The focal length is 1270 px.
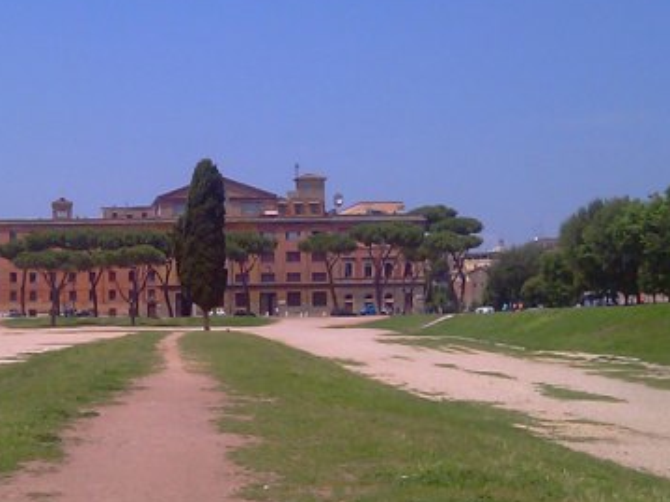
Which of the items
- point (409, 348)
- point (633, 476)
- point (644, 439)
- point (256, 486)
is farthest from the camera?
point (409, 348)

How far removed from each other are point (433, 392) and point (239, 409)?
39.1 feet

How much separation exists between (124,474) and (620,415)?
17764 millimetres

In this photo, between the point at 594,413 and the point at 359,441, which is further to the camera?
the point at 594,413

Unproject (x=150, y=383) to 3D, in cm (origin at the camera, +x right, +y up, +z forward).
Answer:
(-510, -367, 3493)

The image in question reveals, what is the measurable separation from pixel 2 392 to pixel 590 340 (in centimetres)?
4470

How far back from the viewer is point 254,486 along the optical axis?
1544 cm

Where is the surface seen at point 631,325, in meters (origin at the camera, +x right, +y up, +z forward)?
(15.35, -3.87, 68.92)

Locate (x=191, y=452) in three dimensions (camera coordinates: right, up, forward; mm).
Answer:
(-2141, -3001, 18892)

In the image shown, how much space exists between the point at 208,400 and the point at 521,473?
14317 mm

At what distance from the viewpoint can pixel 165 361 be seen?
159 feet

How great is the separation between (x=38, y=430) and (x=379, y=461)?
21.6 ft

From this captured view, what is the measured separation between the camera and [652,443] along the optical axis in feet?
80.7

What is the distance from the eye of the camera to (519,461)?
17387 millimetres

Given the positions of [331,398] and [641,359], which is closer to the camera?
[331,398]

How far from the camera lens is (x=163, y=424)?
2315 centimetres

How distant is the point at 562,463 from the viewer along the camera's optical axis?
60.5 ft

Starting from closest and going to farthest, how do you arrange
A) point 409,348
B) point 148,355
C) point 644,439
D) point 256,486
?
point 256,486 < point 644,439 < point 148,355 < point 409,348

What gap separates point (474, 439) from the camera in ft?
69.4

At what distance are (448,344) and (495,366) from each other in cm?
2505

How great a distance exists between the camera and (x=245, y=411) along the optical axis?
26.2 metres

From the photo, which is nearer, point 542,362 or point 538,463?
point 538,463

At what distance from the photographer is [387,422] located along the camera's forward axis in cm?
2379
